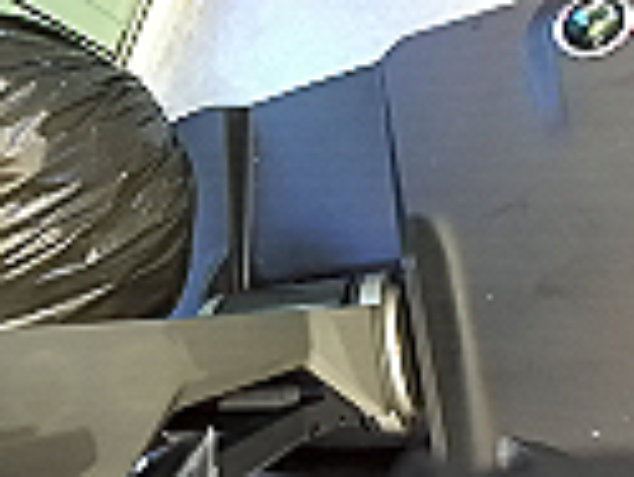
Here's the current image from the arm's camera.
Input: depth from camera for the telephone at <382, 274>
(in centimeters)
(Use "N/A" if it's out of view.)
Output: N/A
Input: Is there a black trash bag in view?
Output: yes
